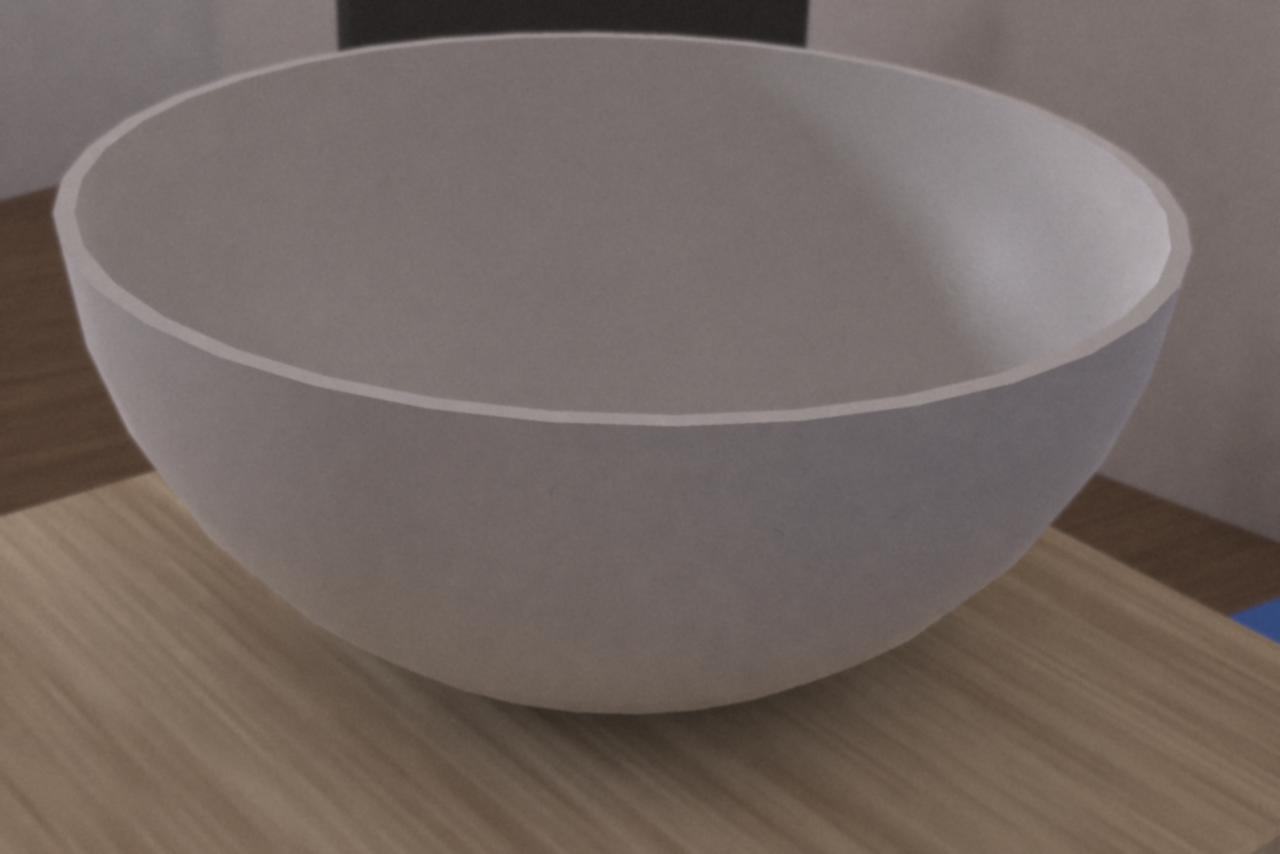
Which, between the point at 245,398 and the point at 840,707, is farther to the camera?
the point at 840,707

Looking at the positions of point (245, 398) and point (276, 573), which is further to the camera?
point (276, 573)

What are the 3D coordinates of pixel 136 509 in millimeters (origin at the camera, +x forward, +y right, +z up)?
(363, -91, -15)

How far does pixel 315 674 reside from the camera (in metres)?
0.317

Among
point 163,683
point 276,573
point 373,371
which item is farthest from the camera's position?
point 373,371

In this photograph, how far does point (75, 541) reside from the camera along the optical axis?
35.2 centimetres

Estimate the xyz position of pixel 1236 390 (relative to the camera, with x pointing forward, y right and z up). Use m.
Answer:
(2.605, 0.775, 0.047)

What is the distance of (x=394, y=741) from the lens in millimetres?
301

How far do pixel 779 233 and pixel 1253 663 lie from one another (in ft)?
0.399

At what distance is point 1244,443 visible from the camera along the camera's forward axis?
262.2cm

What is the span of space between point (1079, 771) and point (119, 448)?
2588 millimetres

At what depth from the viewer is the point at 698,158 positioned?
39.2 cm

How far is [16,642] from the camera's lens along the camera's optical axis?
12.69 inches

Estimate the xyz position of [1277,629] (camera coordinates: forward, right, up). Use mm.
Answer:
(913, 290, -92)

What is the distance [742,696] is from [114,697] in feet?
0.322

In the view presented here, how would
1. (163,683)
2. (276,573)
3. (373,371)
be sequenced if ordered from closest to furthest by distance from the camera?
1. (276,573)
2. (163,683)
3. (373,371)

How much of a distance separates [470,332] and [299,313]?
0.036 meters

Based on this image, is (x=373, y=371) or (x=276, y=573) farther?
(x=373, y=371)

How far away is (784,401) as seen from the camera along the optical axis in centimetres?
37.9

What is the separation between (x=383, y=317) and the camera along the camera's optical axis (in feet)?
1.236

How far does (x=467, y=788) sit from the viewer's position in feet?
0.956

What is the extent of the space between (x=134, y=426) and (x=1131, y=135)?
8.022 ft

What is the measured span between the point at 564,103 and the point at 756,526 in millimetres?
165
